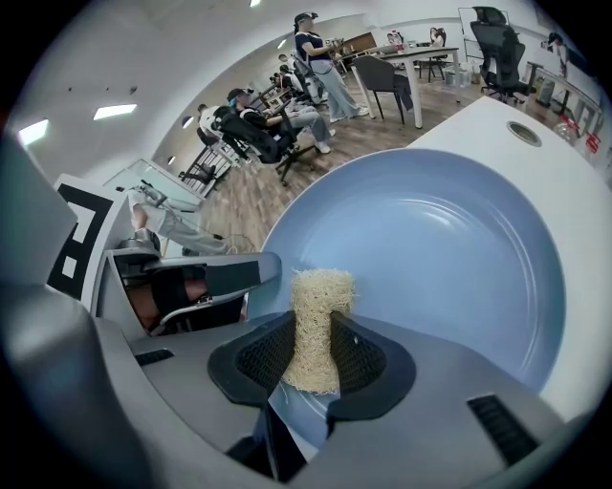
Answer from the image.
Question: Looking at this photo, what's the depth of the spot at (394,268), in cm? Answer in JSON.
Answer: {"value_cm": 11.4}

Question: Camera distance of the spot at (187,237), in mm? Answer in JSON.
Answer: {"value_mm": 1321}

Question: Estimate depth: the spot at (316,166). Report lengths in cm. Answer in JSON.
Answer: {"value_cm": 153.7}

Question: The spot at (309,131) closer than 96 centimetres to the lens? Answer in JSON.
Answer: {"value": false}

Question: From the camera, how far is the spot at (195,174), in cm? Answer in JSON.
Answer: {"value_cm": 308.4}

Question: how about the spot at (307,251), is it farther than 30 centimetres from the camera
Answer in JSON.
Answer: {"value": false}

